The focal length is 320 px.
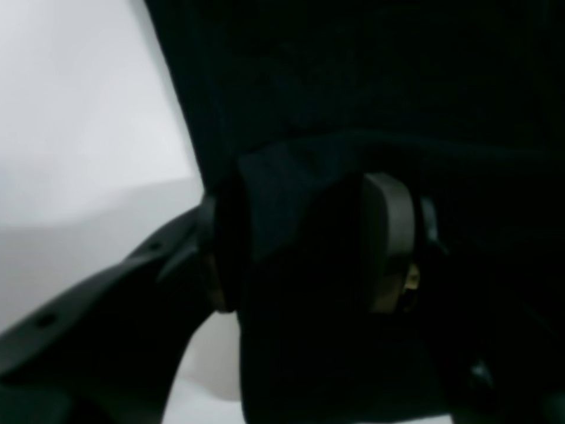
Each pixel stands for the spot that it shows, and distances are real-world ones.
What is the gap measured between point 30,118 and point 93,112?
1.26 inches

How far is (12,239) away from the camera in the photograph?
16.4cm

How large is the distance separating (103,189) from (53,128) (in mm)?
32

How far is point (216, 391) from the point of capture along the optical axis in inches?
5.91

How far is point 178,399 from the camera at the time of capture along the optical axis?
6.26 inches

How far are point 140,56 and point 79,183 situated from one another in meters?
0.061

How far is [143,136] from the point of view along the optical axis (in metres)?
0.130

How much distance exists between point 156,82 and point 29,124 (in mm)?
67

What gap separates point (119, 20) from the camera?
0.122 meters

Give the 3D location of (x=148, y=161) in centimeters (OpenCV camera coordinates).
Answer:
(-5.2, -2.0, 13.2)

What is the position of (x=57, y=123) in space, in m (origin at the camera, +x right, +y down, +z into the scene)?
(-0.092, -0.037, 0.141)

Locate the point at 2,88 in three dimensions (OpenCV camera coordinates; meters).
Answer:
(-0.117, -0.052, 0.145)

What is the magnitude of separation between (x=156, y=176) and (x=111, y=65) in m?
0.044

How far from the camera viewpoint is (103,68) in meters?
0.129

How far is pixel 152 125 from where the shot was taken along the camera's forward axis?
12.7 cm

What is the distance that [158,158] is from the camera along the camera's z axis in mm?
129

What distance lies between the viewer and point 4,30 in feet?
0.454

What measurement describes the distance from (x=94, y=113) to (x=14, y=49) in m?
0.043
